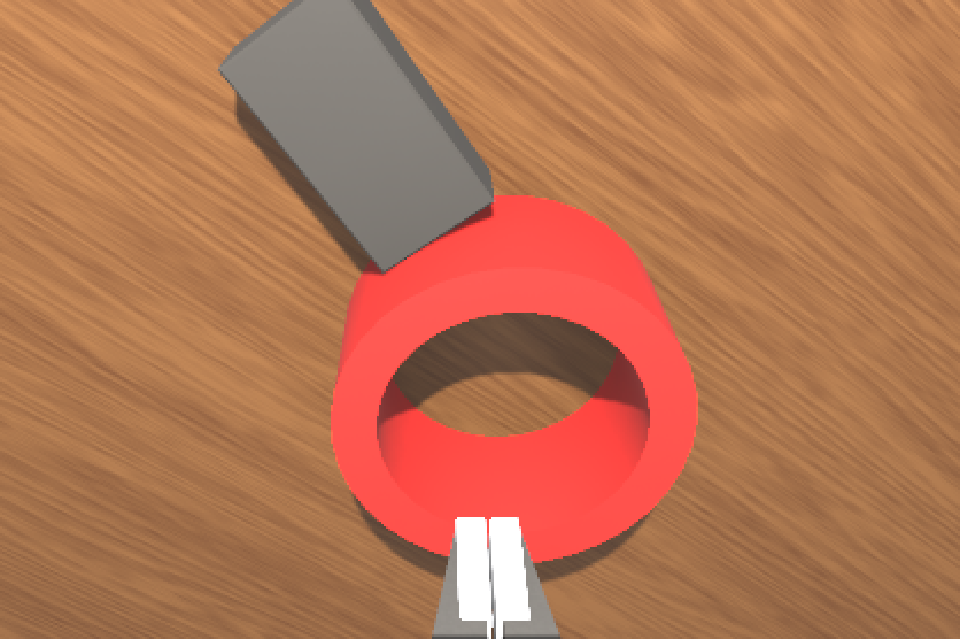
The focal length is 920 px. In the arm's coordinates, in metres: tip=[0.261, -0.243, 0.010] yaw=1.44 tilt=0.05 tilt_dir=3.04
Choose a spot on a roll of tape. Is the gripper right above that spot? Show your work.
Roll of tape: pixel (538, 470)
Where the gripper would land: (467, 289)
Offset right in the image ≈ 0.026 m
Offset up in the image ≈ -0.080 m
Image right, in the arm's axes = (cos(yaw), sin(yaw)) = (cos(1.44), sin(1.44)) = (0.130, 0.991)
Image up, in the arm's axes = (-sin(yaw), cos(yaw)) = (-0.991, 0.130)
Move = offset right × image right + offset up × image up = 0.026 × (0.130, 0.991) + (-0.080) × (-0.991, 0.130) = (0.083, 0.015) m
Target = tip + move = (0.261, -0.243) + (0.083, 0.015) = (0.344, -0.228) m
Length of the move = √(0.083² + 0.015²) = 0.084 m
Lined up (within 0.02 m)? 0.084 ≥ 0.02, so no
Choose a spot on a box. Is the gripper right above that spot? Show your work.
Box: pixel (359, 120)
Where the gripper would land: (467, 289)
Offset right in the image ≈ -0.027 m
Offset up in the image ≈ 0.037 m
Image right, in the arm's axes = (cos(yaw), sin(yaw)) = (cos(1.44), sin(1.44)) = (0.130, 0.991)
Image up, in the arm's axes = (-sin(yaw), cos(yaw)) = (-0.991, 0.130)
Move = offset right × image right + offset up × image up = -0.027 × (0.130, 0.991) + 0.037 × (-0.991, 0.130) = (-0.040, -0.022) m
Target = tip + move = (0.261, -0.243) + (-0.040, -0.022) = (0.221, -0.265) m
Length of the move = √((-0.040)² + (-0.022)²) = 0.046 m
Lined up (within 0.02 m)? 0.046 ≥ 0.02, so no
